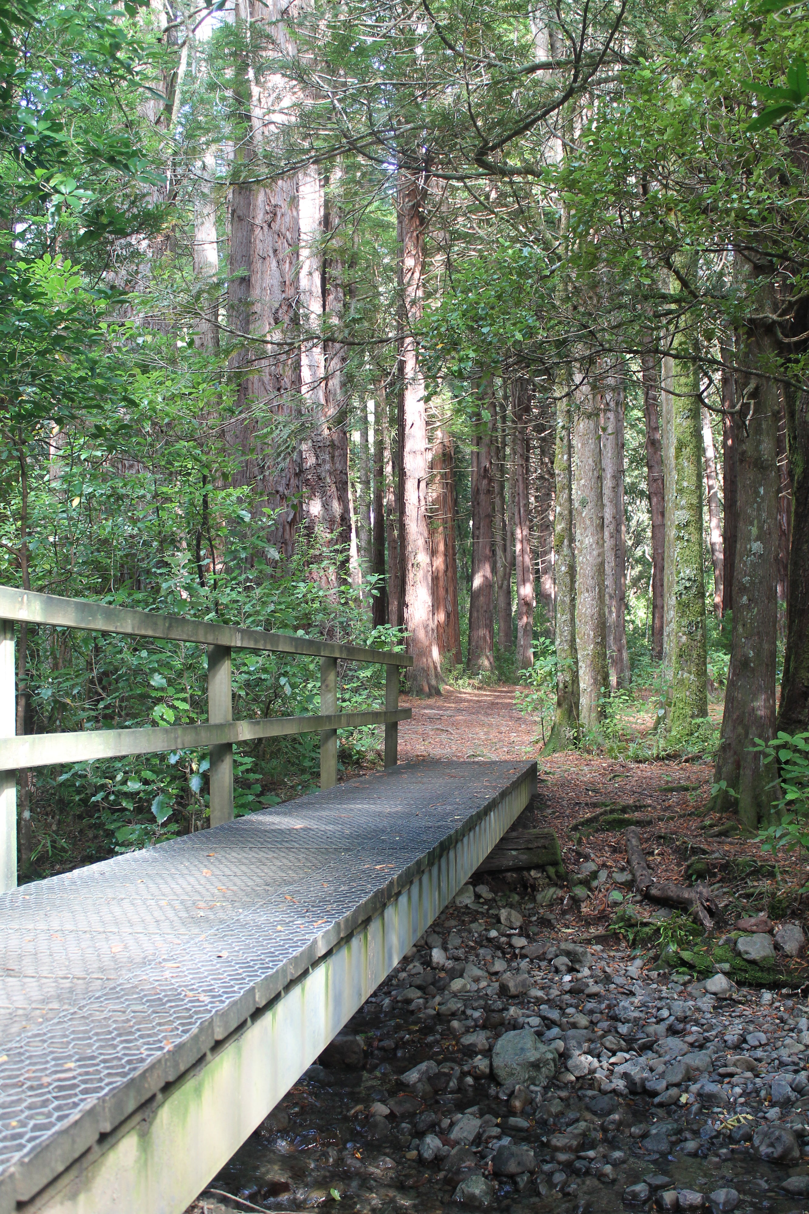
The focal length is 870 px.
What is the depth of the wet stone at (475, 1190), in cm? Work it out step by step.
Edge pixels: (452, 1197), (493, 1197)
Actual size ≈ 17.8 cm
Size in pixels = 493 − 452 = 41 px
Distance = focal length × actual size ÷ size in pixels = 870 × 17.8 ÷ 41 = 377.7 cm
